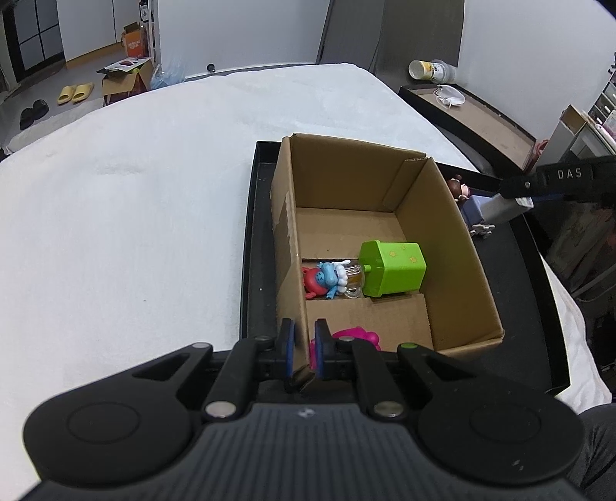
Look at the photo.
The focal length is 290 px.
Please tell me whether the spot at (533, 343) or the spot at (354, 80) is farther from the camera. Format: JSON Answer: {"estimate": "spot at (354, 80)"}
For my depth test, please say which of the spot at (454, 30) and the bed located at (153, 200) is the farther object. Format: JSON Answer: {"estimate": "spot at (454, 30)"}
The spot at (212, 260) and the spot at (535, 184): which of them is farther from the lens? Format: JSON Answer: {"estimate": "spot at (212, 260)"}
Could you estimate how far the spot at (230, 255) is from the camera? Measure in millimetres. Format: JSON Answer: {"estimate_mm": 286}
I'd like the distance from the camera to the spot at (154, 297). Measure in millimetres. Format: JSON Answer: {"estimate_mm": 249}
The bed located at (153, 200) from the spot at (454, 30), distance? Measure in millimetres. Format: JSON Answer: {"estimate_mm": 1059}
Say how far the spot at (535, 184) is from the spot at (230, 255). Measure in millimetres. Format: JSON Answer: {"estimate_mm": 283}
